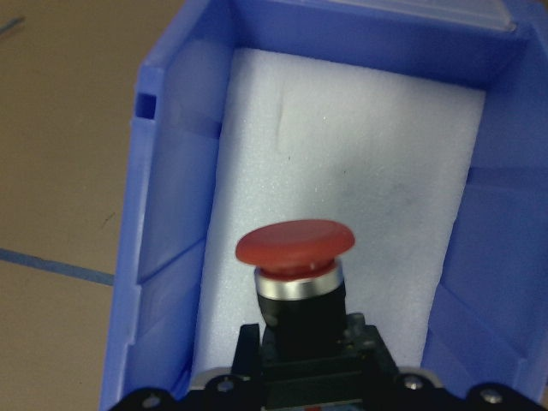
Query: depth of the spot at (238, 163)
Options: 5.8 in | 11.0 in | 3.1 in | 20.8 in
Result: 11.0 in
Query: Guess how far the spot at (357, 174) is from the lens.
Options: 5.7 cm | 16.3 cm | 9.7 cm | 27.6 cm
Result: 27.6 cm
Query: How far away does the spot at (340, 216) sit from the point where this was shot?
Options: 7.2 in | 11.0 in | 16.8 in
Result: 11.0 in
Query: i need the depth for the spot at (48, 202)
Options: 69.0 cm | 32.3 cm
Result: 32.3 cm
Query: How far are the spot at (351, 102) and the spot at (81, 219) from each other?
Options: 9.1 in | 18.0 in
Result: 9.1 in
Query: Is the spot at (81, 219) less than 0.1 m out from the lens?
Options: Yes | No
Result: No
